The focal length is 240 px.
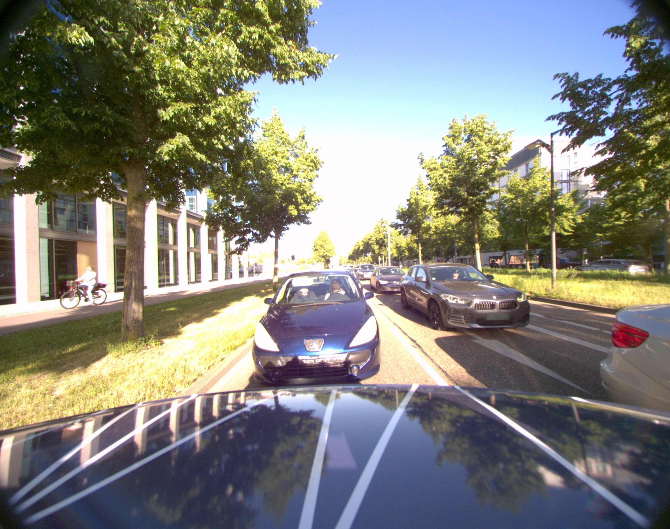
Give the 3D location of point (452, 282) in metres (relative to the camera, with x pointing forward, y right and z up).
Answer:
(6.80, 3.36, -0.45)

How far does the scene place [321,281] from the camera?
4517mm

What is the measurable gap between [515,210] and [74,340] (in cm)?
3056

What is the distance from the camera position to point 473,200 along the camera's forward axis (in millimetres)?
13181

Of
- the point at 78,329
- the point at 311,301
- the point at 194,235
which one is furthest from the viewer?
the point at 194,235

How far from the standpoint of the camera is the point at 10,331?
6.79 m

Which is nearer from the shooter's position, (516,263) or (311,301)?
(311,301)

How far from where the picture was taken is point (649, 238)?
74.8ft

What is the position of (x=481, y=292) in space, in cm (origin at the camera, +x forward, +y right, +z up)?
(509, 314, -55)

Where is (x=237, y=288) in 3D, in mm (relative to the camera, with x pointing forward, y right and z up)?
(19036, -7953, -1751)

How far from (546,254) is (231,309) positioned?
2611 inches

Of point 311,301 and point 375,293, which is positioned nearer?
point 311,301

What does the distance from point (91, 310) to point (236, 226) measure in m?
7.02

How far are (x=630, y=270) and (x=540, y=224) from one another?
683 cm

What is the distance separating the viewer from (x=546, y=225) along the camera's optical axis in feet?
72.4

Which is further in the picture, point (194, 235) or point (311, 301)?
point (194, 235)

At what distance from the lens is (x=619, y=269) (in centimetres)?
1875

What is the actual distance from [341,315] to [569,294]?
10.1 metres

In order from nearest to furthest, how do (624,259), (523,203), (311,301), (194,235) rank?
1. (311,301)
2. (523,203)
3. (194,235)
4. (624,259)

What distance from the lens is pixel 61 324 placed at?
7.58m

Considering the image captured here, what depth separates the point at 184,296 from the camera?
14.5 meters

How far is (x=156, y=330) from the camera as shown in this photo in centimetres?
642

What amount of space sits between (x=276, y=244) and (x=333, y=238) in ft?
168
